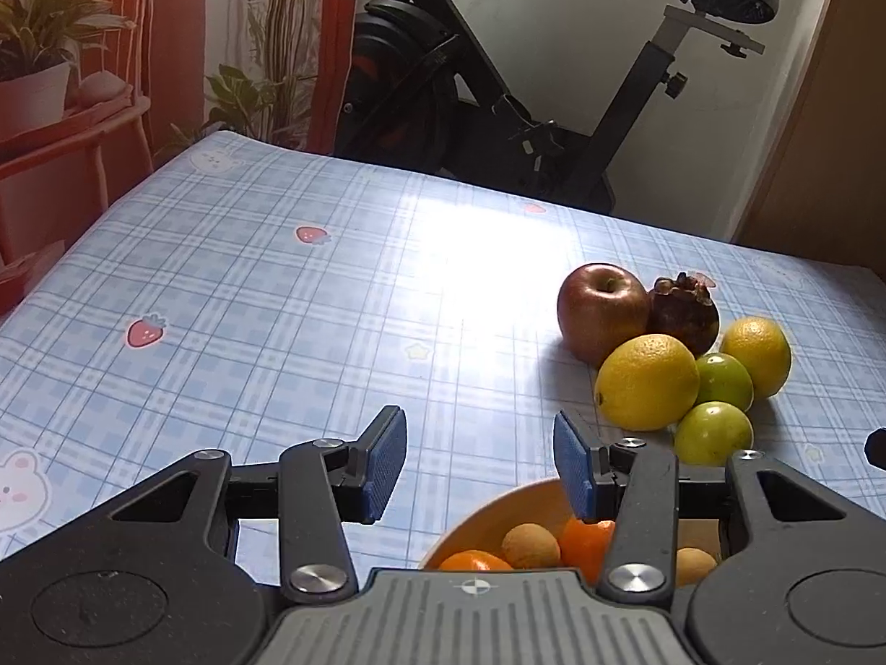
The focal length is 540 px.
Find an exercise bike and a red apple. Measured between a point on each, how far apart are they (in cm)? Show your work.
Exercise bike: at (406, 116), depth ≈ 120.6 cm
Red apple: at (602, 301), depth ≈ 32.5 cm
Difference in the image plane ≈ 47.9 cm
Depth difference = 120.6 − 32.5 = 88.1 cm
Total distance = √(difference in the image plane² + depth difference²) = √(47.9² + 88.1²) = 100.3 cm
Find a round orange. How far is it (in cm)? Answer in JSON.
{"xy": [474, 559], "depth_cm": 19.7}
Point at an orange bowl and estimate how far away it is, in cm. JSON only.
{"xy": [542, 504], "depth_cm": 23.4}
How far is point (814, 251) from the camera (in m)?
0.661
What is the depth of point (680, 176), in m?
1.283
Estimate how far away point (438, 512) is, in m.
0.245
